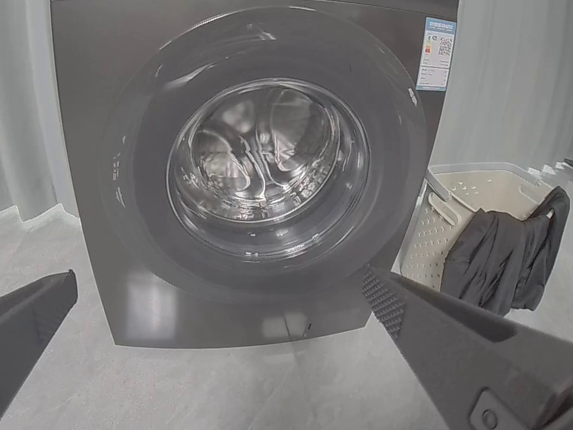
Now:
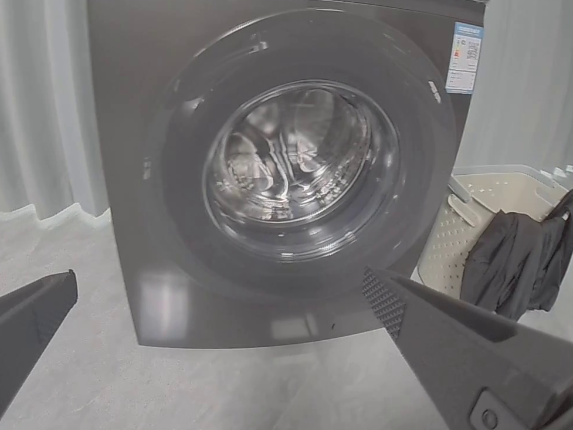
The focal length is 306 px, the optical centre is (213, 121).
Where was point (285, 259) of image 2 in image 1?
[249, 259]
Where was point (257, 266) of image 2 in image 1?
[227, 266]
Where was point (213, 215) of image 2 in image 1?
[179, 215]
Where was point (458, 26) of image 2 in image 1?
[429, 22]
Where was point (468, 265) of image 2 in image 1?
[448, 264]
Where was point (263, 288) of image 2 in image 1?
[234, 288]
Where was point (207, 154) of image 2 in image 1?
[169, 153]
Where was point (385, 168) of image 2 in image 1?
[355, 167]
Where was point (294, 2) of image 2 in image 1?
[255, 0]
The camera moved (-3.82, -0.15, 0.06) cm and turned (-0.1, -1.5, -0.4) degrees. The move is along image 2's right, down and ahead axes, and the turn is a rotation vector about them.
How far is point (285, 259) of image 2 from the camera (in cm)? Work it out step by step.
Match in image 1: (249, 259)
Lens distortion: too large to triangulate
Depth by eye ≈ 48.5 cm
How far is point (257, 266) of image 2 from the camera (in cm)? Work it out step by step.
Match in image 1: (227, 266)
Lens distortion: too large to triangulate
Depth by eye ≈ 47.4 cm
